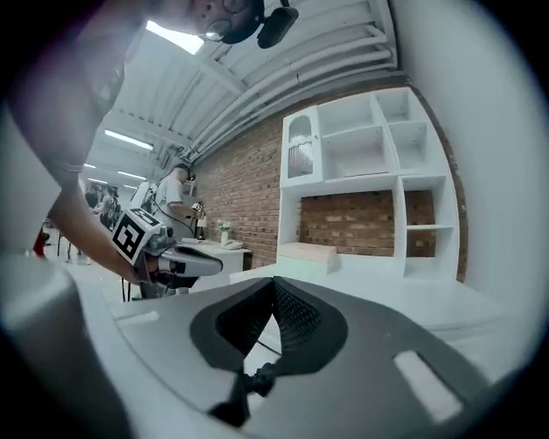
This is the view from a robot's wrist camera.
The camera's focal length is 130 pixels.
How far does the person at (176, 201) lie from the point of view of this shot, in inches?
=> The person at (176, 201) sits about 46.6in away.
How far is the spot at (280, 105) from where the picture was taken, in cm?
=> The camera is 159.7cm from the spot at (280, 105).
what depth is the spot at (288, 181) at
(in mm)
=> About 904mm.
